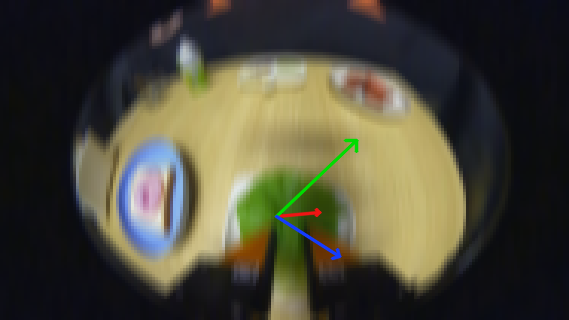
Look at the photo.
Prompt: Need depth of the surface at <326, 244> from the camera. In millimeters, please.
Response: The surface at <326, 244> sits 94 mm from the camera.

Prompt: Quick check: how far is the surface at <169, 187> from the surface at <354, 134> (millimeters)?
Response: The distance of the surface at <169, 187> from the surface at <354, 134> is about 295 mm.

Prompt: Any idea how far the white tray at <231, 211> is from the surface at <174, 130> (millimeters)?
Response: The vector from the white tray at <231, 211> to the surface at <174, 130> has a length of 239 mm.

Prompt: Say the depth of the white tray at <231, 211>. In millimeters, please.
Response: From the viewpoint of this photo, the white tray at <231, 211> is 158 mm away.

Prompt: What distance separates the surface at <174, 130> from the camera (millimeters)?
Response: The surface at <174, 130> is at a depth of 247 mm.

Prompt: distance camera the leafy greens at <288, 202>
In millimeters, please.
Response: Along the camera's viewing axis, the leafy greens at <288, 202> is 144 mm out.

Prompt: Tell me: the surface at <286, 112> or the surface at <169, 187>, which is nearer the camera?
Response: Depth-wise, of the surface at <286, 112> and the surface at <169, 187>, the nearer is the surface at <169, 187>.

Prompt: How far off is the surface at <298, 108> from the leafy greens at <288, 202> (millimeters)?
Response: Measured point to point, the leafy greens at <288, 202> and the surface at <298, 108> are 189 mm apart.

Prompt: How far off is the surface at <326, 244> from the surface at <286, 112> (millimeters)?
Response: The segment joining the surface at <286, 112> and the surface at <326, 244> has a length of 230 mm.

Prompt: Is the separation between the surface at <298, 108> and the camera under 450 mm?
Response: yep

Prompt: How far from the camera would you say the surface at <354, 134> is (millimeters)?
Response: The range from the camera to the surface at <354, 134> is 220 mm.

